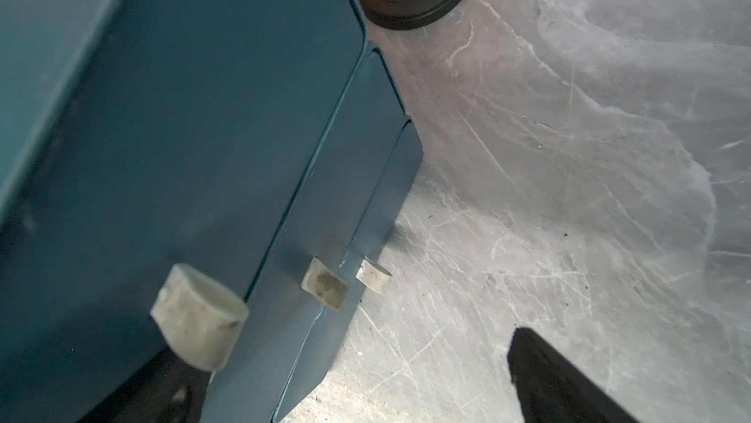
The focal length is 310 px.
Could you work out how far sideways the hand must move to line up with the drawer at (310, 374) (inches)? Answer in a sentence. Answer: The lateral move that lines the hand up with the drawer at (310, 374) is 1.3 inches left.
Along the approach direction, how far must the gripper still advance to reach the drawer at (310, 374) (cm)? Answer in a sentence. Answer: Projected onto the approach axis, the distance from the fingertips to the drawer at (310, 374) comes to 6.5 centimeters.
